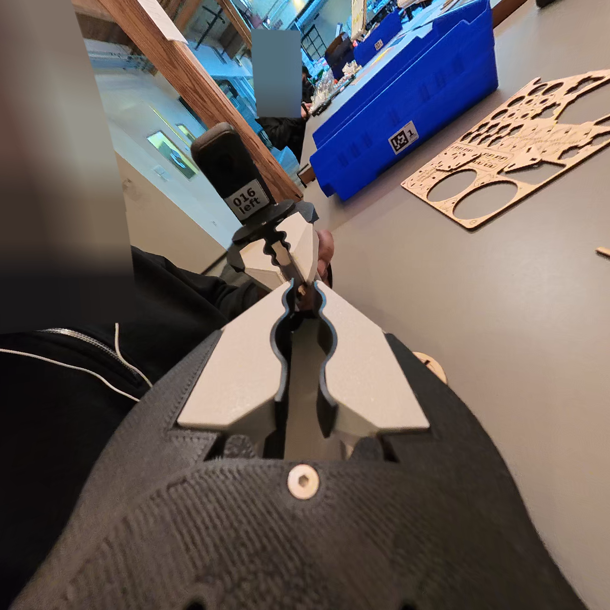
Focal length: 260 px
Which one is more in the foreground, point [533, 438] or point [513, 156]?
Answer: Comparing point [533, 438] with point [513, 156], the nearer to the camera is point [533, 438].
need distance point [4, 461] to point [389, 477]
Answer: In the real scene, point [4, 461] and point [389, 477] are separated by 25.0cm, point to point.
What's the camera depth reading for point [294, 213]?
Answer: Point [294, 213] has a depth from the camera of 23.1cm.
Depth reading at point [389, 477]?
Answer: From the viewpoint of this photo, point [389, 477] is 5.1cm away.
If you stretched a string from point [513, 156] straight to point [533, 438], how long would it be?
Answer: distance from point [513, 156] to point [533, 438] is roughly 27.0cm
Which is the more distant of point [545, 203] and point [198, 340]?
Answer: Between point [545, 203] and point [198, 340], the greater distance from the camera belongs to point [198, 340].
